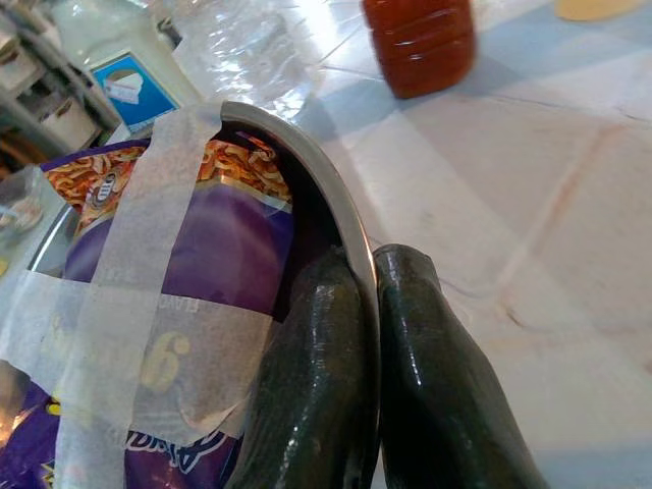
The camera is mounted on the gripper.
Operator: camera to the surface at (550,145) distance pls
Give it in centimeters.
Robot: It's roughly 17.1 cm from the lens.
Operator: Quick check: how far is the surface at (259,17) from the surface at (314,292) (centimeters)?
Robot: About 21.0 cm.
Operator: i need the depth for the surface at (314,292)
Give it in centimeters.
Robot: I'd estimate 7.2 cm.
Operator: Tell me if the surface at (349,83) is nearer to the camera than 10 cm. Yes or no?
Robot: No
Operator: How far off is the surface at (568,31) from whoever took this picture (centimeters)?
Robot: Estimated at 22.1 cm.
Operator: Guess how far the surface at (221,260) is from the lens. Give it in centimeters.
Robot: Around 10.5 cm.
